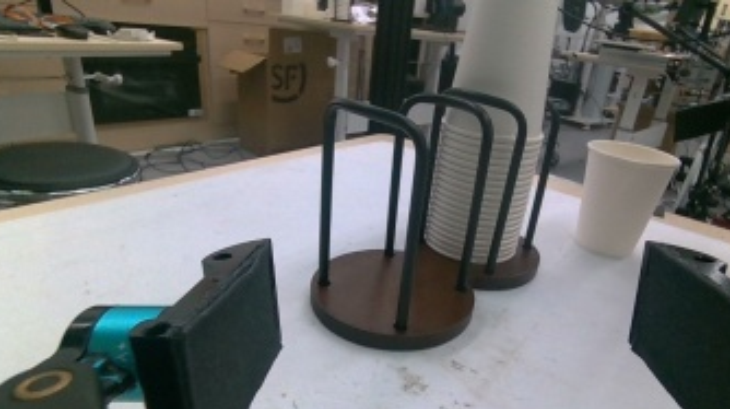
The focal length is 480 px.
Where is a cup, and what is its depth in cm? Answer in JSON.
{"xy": [630, 169], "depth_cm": 38.8}
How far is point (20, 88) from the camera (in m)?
1.75
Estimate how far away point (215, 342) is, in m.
0.08
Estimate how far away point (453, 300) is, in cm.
31.2
